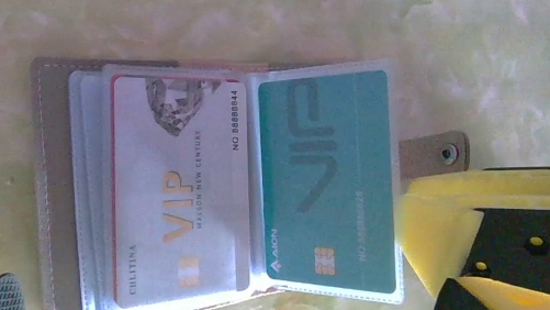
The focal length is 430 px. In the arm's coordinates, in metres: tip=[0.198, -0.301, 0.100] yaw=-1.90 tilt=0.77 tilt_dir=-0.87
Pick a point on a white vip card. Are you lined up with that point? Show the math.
White vip card: pixel (176, 192)
Where the gripper would land, going straight down: (143, 239)
Error right in the picture ≈ 0.012 m
Error up in the picture ≈ 0.018 m
Picture right, in the arm's axes = (cos(yaw), sin(yaw)) = (cos(-1.90), sin(-1.90)) = (-0.323, -0.946)
Picture up, in the arm's axes = (-sin(yaw), cos(yaw)) = (0.946, -0.323)
Move = error right × picture right + error up × picture up = 0.012 × (-0.323, -0.946) + 0.018 × (0.946, -0.323) = (0.013, -0.017) m
Target = tip + move = (0.198, -0.301) + (0.013, -0.017) = (0.211, -0.318) m
Distance to move = √(0.013² + (-0.017)²) = 0.021 m
Lined up (within 0.02 m)? 0.021 ≥ 0.02, so no
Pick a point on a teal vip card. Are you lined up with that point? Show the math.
Teal vip card: pixel (325, 186)
Where the gripper would land, going straight down: (143, 239)
Error right in the picture ≈ 0.064 m
Error up in the picture ≈ 0.021 m
Picture right, in the arm's axes = (cos(yaw), sin(yaw)) = (cos(-1.90), sin(-1.90)) = (-0.323, -0.946)
Picture up, in the arm's axes = (-sin(yaw), cos(yaw)) = (0.946, -0.323)
Move = error right × picture right + error up × picture up = 0.064 × (-0.323, -0.946) + 0.021 × (0.946, -0.323) = (-0.001, -0.067) m
Target = tip + move = (0.198, -0.301) + (-0.001, -0.067) = (0.197, -0.368) m
Distance to move = √((-0.001)² + (-0.067)²) = 0.067 m
Lined up (within 0.02 m)? 0.067 ≥ 0.02, so no
